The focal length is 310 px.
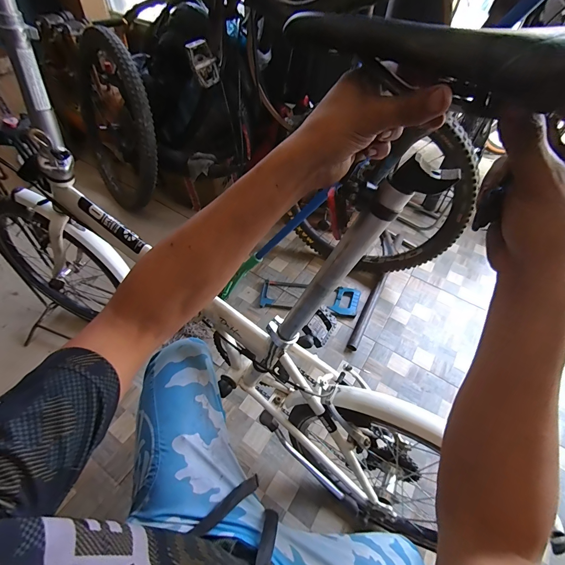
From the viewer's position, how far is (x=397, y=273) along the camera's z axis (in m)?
1.317

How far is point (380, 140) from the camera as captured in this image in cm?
30.4

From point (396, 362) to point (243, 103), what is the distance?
1.093m

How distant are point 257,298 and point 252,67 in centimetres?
83.9

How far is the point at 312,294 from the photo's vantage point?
17.38 inches

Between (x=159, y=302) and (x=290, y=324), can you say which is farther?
(x=290, y=324)

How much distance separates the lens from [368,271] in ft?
4.163

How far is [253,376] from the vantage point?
2.194ft

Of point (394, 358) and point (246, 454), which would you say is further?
point (394, 358)

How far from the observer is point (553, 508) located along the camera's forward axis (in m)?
0.237

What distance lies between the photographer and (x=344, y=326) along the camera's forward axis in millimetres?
1131

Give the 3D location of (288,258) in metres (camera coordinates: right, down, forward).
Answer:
(0.024, -0.103, 1.323)

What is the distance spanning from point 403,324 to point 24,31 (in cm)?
121.3

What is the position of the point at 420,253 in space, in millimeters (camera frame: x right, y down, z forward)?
(498, -105, 1108)

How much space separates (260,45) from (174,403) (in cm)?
121.1

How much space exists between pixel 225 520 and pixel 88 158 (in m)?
1.768

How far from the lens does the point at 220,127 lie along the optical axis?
46.98 inches

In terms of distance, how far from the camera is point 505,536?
23.9 centimetres

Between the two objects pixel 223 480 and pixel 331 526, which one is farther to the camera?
pixel 331 526

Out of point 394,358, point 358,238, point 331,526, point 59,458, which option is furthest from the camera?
point 394,358

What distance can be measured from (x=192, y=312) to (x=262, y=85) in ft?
3.714

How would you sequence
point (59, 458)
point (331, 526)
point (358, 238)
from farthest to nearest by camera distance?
point (331, 526)
point (358, 238)
point (59, 458)

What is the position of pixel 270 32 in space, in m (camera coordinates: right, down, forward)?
(-0.041, -0.872, 1.071)
